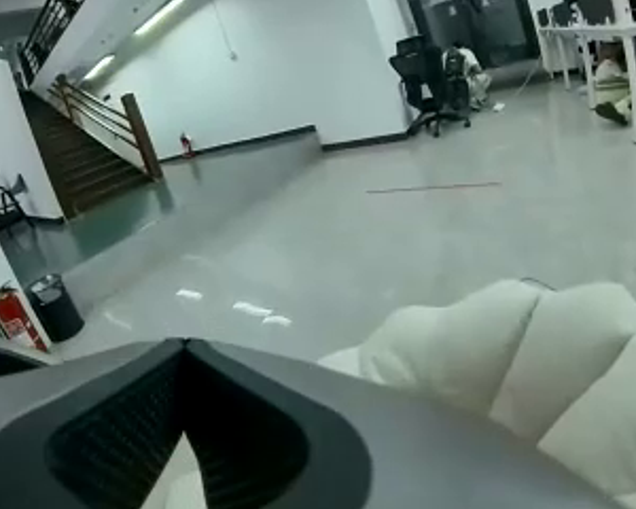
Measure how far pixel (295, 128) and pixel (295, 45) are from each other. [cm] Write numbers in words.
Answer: one hundred two centimetres
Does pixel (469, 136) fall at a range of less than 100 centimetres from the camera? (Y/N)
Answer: N
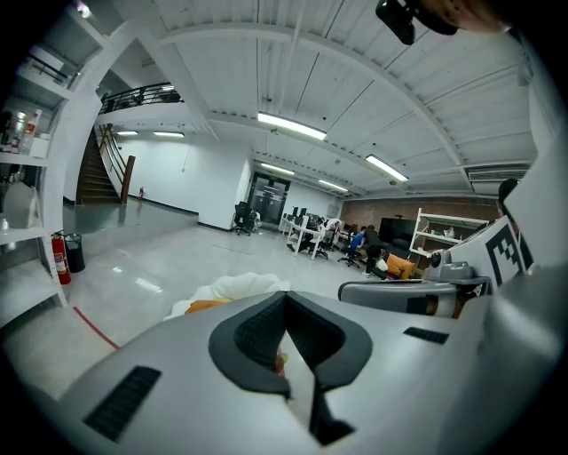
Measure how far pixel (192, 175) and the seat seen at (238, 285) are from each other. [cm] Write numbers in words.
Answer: four hundred centimetres
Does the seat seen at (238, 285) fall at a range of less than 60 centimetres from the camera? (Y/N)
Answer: N
